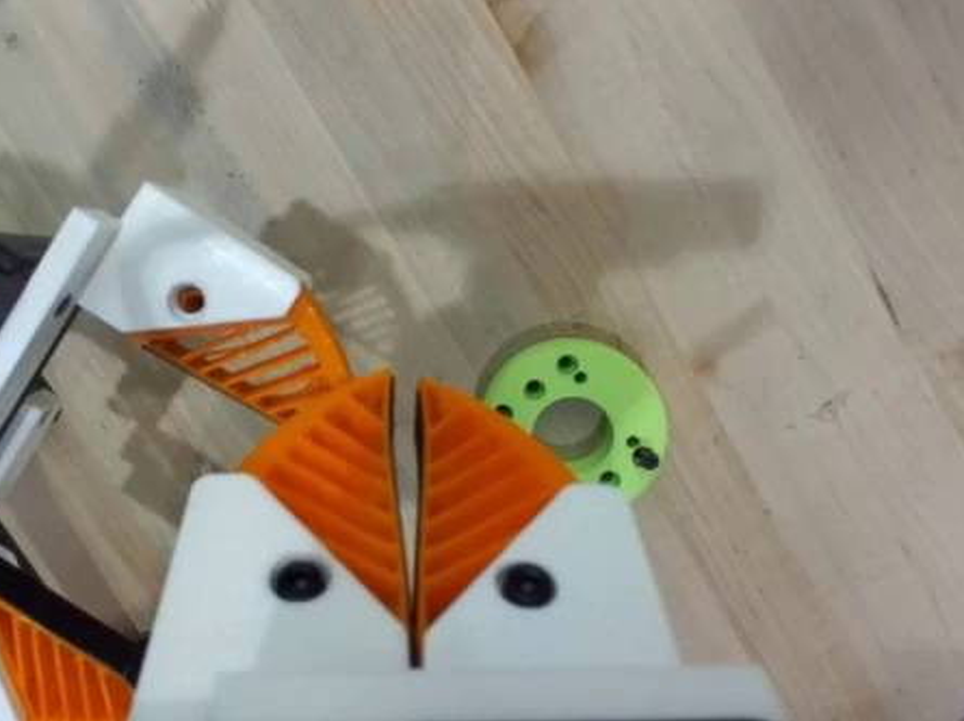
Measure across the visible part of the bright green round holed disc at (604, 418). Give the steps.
Real size ~ 8.3 cm
Endpoints: (521, 351), (661, 465)
Apparent size = sqrt((661 - 521)**2 + (465 - 351)**2) = 181 px
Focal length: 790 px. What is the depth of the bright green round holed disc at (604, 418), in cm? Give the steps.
Depth = focal length * real size / apparent size = 790 * 8.3 / 181 = 36.2 cm
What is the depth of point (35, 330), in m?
0.210
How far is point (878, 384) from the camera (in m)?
0.374
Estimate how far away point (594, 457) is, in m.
0.382
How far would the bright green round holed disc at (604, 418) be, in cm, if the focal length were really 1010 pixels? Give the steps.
Depth = focal length * real size / apparent size = 1010 * 8.3 / 181 = 46.3 cm
